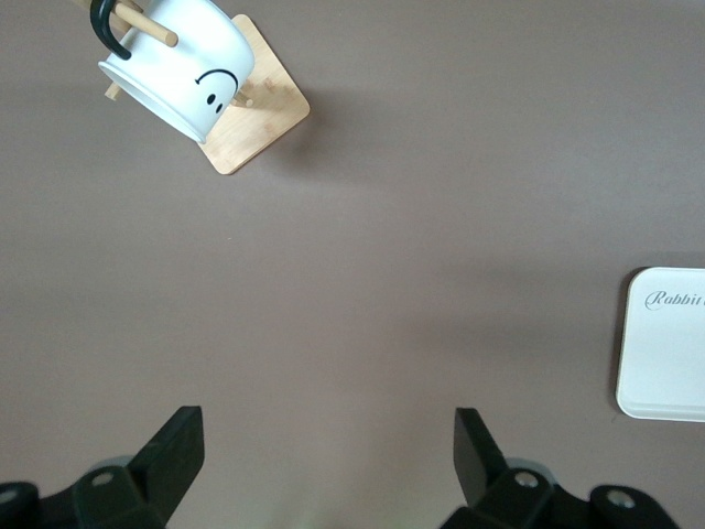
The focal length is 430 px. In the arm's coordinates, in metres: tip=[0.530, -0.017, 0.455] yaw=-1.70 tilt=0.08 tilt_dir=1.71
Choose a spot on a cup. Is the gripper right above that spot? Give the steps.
Cup: at (187, 82)
Going straight down, the gripper lands at: (373, 277)
Error right in the picture ≈ -0.125 m
Error up in the picture ≈ 0.185 m
Picture right, in the arm's axes = (cos(yaw), sin(yaw)) = (cos(-1.70), sin(-1.70)) = (-0.129, -0.992)
Picture up, in the arm's axes = (-sin(yaw), cos(yaw)) = (0.992, -0.129)
Move = error right · picture right + error up · picture up = -0.125 · (-0.129, -0.992) + 0.185 · (0.992, -0.129) = (0.200, 0.100) m
Target = tip + move = (0.530, -0.017) + (0.200, 0.100) = (0.730, 0.083) m
Distance to move = √(0.200² + 0.100²) = 0.224 m
Lined up (within 0.02 m)? 0.224 ≥ 0.02, so no
